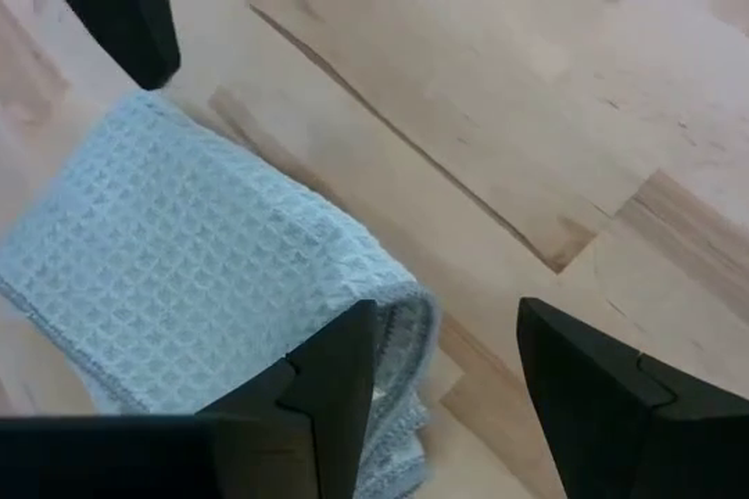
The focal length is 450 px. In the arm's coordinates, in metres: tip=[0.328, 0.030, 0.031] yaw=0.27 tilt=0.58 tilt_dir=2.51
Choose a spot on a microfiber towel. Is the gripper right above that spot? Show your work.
Microfiber towel: pixel (181, 262)
Where the gripper would land: (494, 316)
Gap right in the picture ≈ -0.100 m
Gap up in the picture ≈ 0.017 m
Picture right, in the arm's axes = (cos(yaw), sin(yaw)) = (cos(0.27), sin(0.27)) = (0.964, 0.267)
Picture up, in the arm's axes = (-sin(yaw), cos(yaw)) = (-0.267, 0.964)
Move = gap right * picture right + gap up * picture up = -0.100 * (0.964, 0.267) + 0.017 * (-0.267, 0.964) = (-0.101, -0.010) m
Goal = tip + move = (0.328, 0.030) + (-0.101, -0.010) = (0.227, 0.020) m
Distance to move = sqrt((-0.101)^2 + (-0.010)^2) = 0.101 m
Lined up (within 0.02 m)? 0.101 >= 0.02, so no
